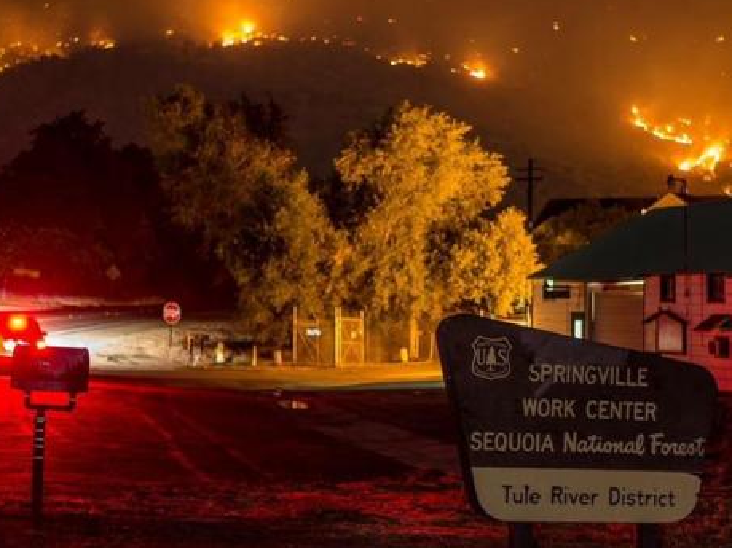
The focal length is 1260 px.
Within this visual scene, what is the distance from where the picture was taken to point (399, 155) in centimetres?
5088

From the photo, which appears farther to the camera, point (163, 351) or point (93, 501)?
point (163, 351)

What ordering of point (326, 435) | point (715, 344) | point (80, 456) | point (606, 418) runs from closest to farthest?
1. point (606, 418)
2. point (80, 456)
3. point (326, 435)
4. point (715, 344)

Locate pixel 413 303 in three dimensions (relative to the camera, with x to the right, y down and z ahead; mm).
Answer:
(1951, 1201, 51307)

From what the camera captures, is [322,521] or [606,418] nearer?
[606,418]

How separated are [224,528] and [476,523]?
2.48 m

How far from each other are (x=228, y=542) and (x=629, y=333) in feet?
104

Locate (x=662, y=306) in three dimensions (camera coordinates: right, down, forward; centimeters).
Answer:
(842, 93, 3540)

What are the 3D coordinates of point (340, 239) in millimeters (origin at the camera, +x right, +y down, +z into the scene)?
(-1010, -1368, 50346)

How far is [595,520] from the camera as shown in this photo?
911 centimetres

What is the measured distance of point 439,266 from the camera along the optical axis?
169 feet

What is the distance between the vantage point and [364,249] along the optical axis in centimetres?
5111

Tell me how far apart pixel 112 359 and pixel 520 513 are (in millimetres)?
40852

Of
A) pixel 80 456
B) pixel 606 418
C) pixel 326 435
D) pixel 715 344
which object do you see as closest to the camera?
pixel 606 418

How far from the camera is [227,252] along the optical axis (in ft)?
168

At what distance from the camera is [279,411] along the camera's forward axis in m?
28.5

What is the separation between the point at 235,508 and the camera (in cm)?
1311

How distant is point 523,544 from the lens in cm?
924

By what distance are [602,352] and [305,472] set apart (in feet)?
29.1

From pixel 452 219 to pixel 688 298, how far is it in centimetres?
1901

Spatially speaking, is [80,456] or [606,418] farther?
[80,456]

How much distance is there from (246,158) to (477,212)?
10002 mm

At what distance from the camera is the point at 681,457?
936 cm
